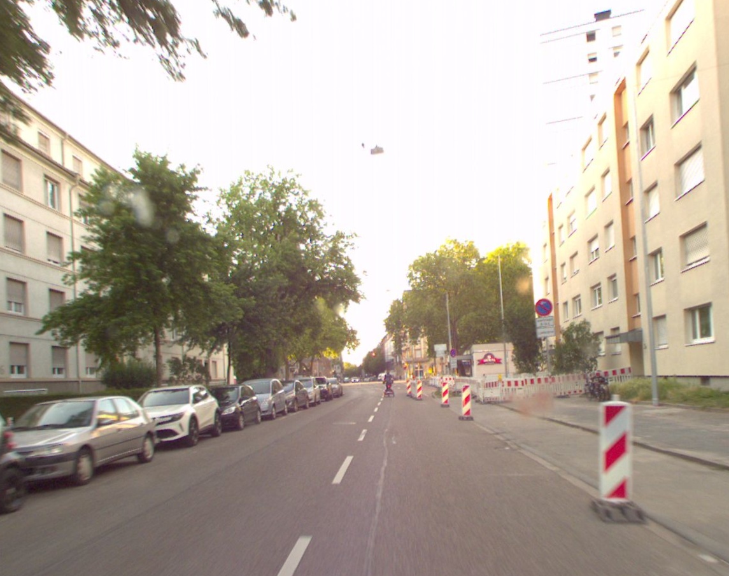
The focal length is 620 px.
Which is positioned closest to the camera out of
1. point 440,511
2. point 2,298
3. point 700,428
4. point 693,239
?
point 440,511

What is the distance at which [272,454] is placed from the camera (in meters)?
11.8

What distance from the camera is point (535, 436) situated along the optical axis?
1384 cm

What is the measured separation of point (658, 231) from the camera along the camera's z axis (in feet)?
85.1

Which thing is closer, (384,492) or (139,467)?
(384,492)

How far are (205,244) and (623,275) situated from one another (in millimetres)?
20265

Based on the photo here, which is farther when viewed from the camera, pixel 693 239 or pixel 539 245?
pixel 539 245

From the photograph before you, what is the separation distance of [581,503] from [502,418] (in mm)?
12946

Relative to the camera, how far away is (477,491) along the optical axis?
764cm

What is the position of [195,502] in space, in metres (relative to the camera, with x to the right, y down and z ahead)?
(-2.03, 2.56, 7.24)

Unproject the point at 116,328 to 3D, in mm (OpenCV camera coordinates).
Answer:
(-9734, 1677, 24658)

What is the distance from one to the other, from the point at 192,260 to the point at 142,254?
1.71 metres

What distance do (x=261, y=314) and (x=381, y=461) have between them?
2533cm

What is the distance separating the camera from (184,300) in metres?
27.2

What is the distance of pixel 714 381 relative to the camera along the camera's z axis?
21.1 meters

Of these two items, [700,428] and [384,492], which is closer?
[384,492]

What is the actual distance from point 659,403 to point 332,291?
98.1 ft

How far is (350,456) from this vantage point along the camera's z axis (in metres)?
11.3

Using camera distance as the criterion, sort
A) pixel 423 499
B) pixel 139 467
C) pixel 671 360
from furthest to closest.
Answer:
pixel 671 360 → pixel 139 467 → pixel 423 499

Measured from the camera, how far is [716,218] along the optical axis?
20.6 metres

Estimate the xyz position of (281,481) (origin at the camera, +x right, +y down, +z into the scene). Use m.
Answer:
(-1.20, 2.79, 8.76)

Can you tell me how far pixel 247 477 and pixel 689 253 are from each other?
66.8 ft

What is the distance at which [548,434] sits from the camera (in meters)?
14.1
